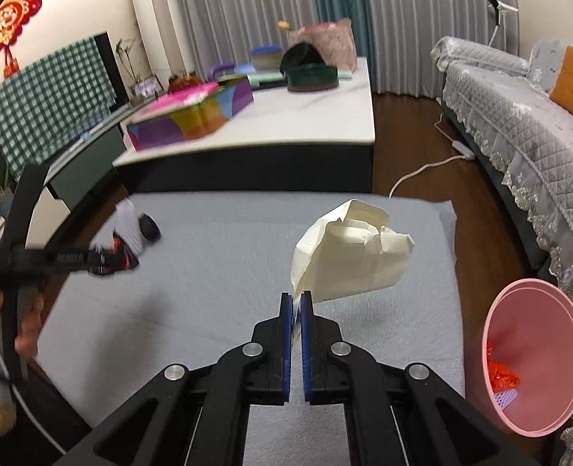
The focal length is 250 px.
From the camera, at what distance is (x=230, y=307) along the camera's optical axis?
0.29 meters

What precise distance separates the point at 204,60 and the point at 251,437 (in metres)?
2.56

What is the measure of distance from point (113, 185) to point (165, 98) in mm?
1291

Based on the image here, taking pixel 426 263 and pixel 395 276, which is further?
pixel 426 263

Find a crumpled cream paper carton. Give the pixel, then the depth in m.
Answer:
(353, 254), 0.148 m

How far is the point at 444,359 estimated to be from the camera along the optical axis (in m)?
0.20

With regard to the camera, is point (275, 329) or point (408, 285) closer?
point (275, 329)

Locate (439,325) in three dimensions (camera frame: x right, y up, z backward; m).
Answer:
(0.168, -0.101, -0.225)

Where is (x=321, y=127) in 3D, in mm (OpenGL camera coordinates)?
(56, 172, -382)

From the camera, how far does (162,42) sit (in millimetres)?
1358

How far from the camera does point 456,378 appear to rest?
0.18m

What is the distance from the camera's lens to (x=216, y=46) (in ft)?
5.70

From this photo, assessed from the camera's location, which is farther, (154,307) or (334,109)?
(334,109)

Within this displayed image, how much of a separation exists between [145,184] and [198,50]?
81.36 inches

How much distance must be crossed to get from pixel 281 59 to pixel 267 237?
2.133ft

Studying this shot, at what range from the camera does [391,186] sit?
2.920 ft

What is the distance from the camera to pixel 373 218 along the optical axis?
16.0 centimetres

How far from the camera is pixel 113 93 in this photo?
47.43 inches
